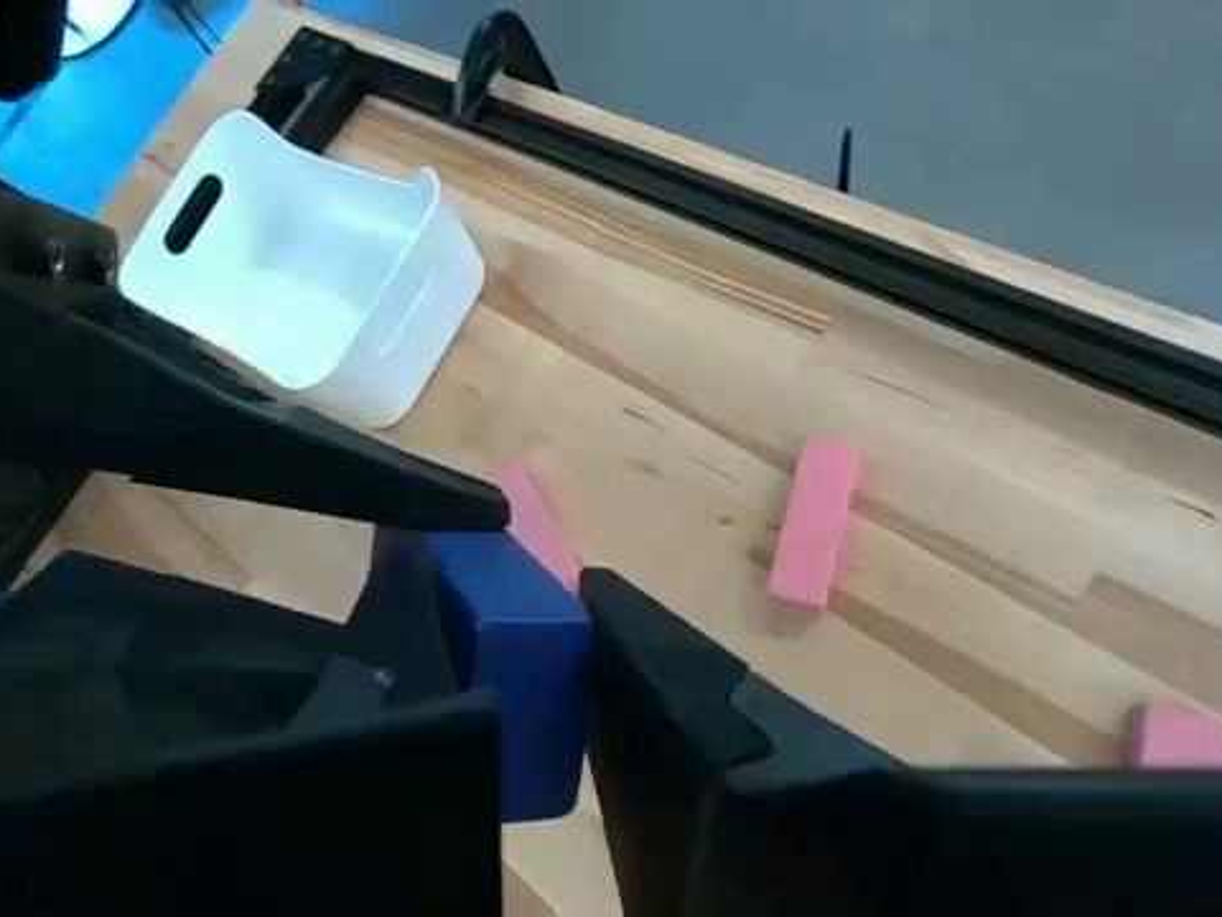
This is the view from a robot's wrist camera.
what's the real distance the white bin at [324, 278] to the blue block at [518, 625]
No need to be exact. Tell me briefly. Around 483 mm, point to point.
